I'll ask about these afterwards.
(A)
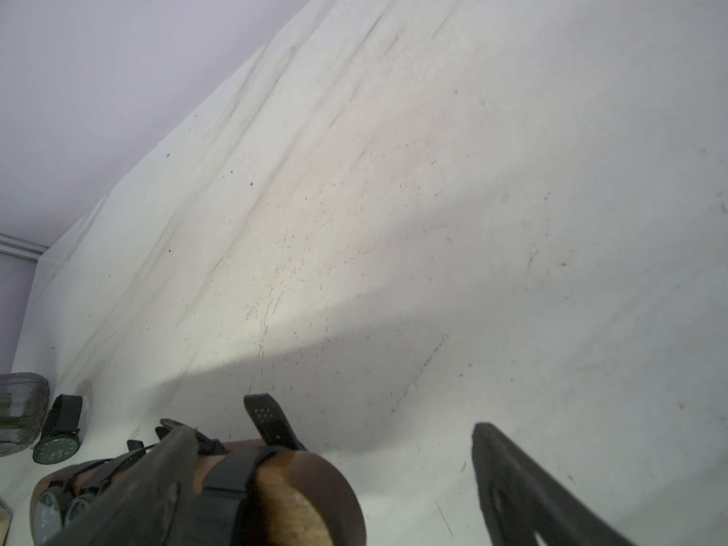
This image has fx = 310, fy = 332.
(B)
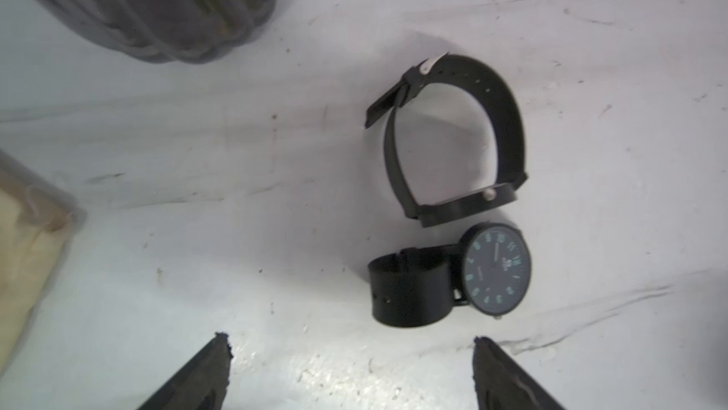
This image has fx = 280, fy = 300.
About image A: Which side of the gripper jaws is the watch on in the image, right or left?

left

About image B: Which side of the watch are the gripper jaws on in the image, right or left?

left

